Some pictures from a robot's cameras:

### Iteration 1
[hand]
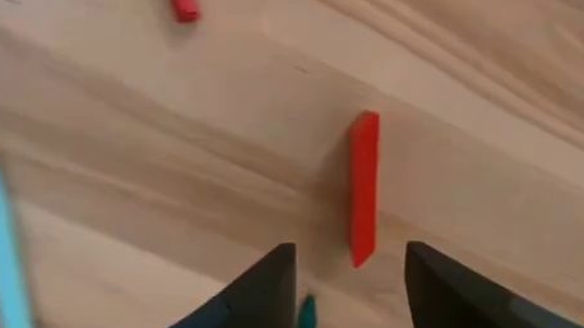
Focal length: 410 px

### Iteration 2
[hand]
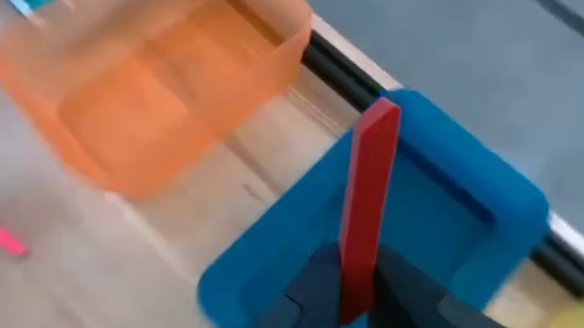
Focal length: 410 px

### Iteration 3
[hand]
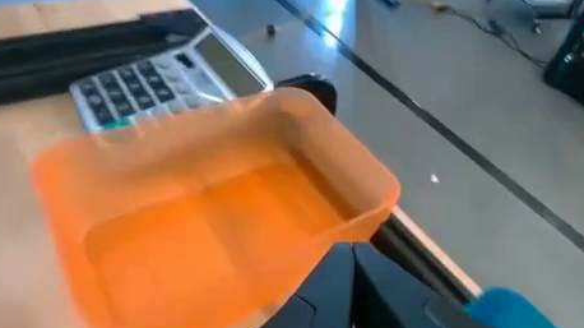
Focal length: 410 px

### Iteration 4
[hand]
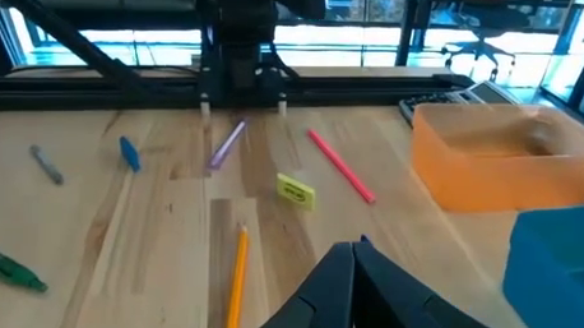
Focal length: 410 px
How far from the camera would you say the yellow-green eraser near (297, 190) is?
16.0 inches
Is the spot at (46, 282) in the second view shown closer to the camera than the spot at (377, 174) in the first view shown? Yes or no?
No
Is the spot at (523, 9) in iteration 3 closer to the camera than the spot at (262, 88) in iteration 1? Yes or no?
No
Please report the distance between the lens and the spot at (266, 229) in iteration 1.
5.9 inches
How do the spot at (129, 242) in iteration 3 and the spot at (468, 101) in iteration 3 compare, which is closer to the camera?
The spot at (129, 242) in iteration 3
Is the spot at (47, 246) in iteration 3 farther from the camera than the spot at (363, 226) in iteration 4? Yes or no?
No
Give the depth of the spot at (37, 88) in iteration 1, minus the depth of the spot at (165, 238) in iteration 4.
-8.5 inches
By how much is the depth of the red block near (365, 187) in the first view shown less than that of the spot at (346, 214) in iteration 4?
10.1 inches
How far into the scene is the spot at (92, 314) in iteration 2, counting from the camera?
10.6 inches
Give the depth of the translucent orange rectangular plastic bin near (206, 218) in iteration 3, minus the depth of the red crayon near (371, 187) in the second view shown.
8.6 inches
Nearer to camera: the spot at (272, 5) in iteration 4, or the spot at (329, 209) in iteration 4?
The spot at (329, 209) in iteration 4
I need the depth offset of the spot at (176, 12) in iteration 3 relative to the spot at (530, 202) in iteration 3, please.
-45.9 inches
